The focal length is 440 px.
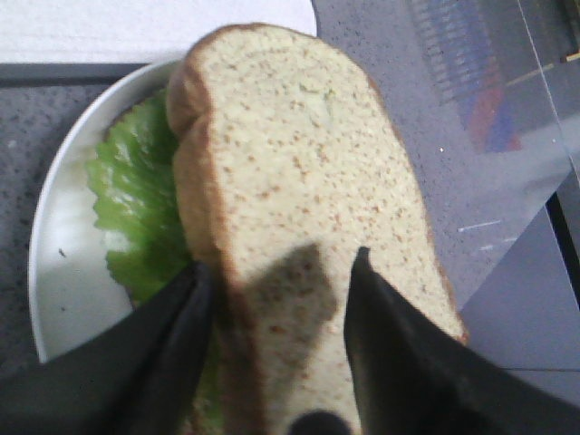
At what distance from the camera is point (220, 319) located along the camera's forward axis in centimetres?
12.6

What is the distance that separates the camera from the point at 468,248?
0.39m

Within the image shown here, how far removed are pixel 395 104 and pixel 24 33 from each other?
0.26 meters

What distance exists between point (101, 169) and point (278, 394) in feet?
0.28

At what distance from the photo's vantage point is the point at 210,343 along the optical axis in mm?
129

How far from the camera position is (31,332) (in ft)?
0.44

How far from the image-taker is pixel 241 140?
135 millimetres

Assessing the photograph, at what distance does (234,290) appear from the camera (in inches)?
4.82

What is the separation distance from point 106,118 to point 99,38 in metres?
0.04

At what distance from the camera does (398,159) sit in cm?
18.6

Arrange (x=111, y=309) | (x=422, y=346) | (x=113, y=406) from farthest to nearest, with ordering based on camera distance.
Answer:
(x=111, y=309)
(x=422, y=346)
(x=113, y=406)

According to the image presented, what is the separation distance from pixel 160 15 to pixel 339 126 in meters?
0.09

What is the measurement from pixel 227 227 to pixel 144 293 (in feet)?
0.14

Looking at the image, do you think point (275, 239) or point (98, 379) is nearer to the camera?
point (98, 379)

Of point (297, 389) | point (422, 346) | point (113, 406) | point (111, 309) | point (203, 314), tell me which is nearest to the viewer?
point (113, 406)

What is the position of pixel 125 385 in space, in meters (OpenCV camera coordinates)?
(-0.024, 0.027, 0.065)

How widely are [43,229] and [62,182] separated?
0.053 feet

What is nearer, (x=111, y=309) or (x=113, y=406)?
(x=113, y=406)

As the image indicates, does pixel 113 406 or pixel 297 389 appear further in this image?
pixel 297 389

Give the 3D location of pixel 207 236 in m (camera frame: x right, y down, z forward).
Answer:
(-0.023, 0.011, 0.125)

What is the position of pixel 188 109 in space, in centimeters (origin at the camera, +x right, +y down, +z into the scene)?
(-3.0, -2.6, 13.0)

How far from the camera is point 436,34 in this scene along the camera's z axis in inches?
17.69

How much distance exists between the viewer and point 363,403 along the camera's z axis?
0.350ft
